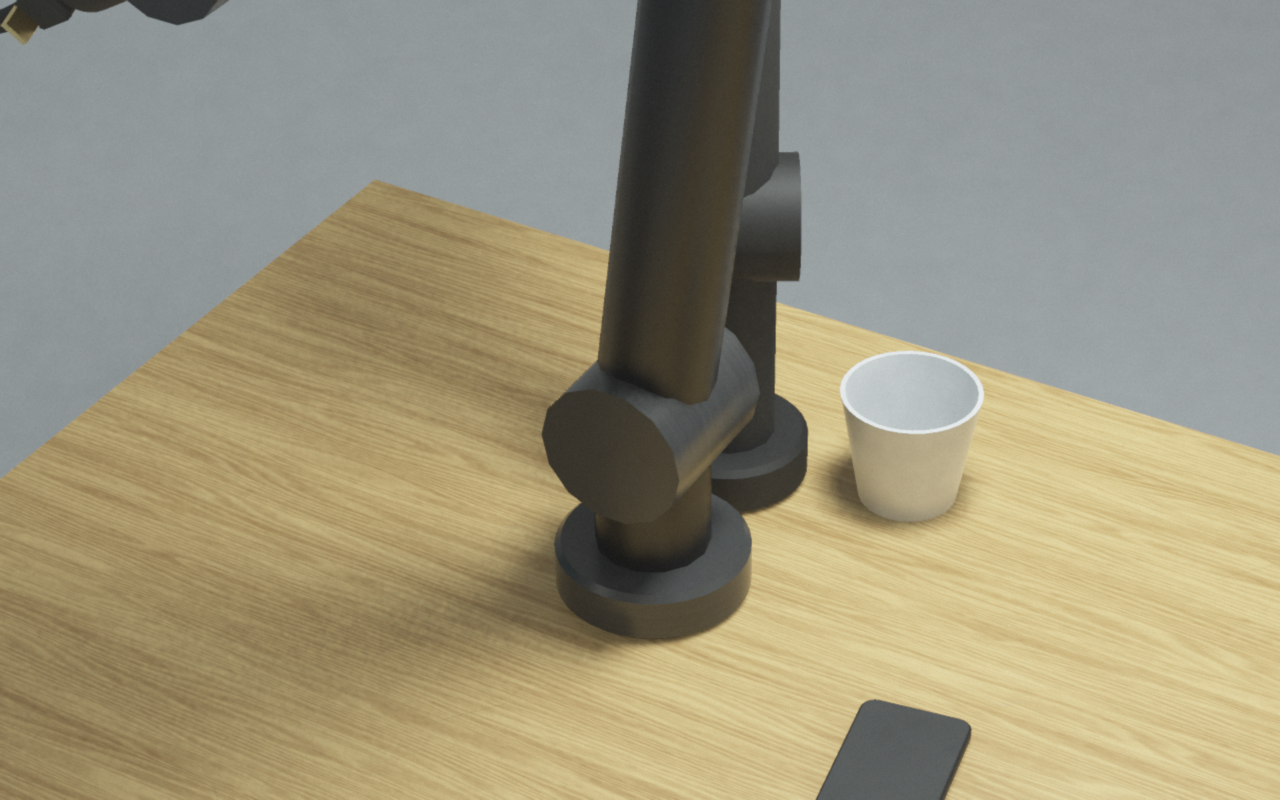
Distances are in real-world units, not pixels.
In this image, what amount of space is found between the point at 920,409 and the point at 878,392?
3.2 centimetres

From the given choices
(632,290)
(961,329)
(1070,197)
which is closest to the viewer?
(632,290)

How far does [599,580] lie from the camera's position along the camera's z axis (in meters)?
1.850

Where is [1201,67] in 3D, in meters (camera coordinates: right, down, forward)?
(0.733, -0.434, 3.924)

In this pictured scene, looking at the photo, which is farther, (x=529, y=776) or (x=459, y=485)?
(x=459, y=485)

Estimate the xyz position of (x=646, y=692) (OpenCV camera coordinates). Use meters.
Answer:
(0.004, 0.177, 1.817)

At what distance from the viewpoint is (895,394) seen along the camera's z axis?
6.489 feet

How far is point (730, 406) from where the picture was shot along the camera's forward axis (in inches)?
71.57

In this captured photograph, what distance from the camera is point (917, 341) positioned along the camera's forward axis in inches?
134.44

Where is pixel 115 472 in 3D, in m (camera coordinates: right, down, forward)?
(-0.350, 0.048, 2.006)

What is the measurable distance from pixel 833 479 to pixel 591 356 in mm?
219

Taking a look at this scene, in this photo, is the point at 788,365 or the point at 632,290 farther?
the point at 788,365

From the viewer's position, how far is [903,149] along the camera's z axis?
3.763 metres

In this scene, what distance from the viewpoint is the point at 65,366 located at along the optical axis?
11.138ft

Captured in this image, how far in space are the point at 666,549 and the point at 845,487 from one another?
184 mm

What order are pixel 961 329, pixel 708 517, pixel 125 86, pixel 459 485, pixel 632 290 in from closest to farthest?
1. pixel 632 290
2. pixel 708 517
3. pixel 459 485
4. pixel 961 329
5. pixel 125 86

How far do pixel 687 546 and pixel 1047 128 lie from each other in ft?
6.742

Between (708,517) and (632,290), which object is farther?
(708,517)

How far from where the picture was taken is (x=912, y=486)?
1928mm

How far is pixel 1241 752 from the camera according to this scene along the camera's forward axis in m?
1.767

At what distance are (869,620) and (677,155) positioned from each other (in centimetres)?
36.0

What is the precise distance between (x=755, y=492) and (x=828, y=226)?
5.564 feet

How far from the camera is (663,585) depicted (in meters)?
1.845
